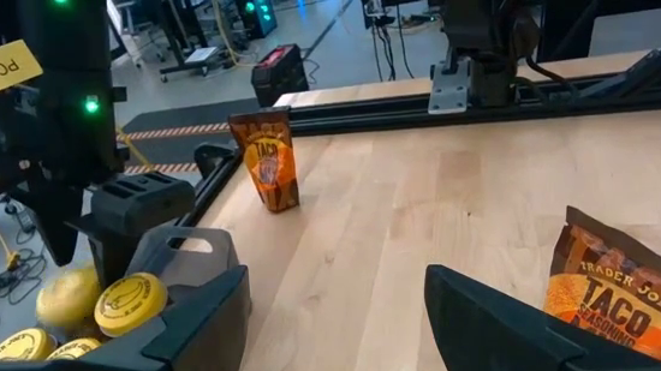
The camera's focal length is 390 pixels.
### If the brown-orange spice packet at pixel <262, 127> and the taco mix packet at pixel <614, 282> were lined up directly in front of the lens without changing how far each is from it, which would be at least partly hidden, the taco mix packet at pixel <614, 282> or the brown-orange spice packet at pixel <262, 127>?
the brown-orange spice packet

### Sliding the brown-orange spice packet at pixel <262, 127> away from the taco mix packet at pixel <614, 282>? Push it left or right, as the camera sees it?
left

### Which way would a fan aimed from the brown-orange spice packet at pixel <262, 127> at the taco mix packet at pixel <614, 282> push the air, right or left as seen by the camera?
right

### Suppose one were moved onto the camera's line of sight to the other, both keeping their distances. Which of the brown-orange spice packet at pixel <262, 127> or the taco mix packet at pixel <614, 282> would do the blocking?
the taco mix packet

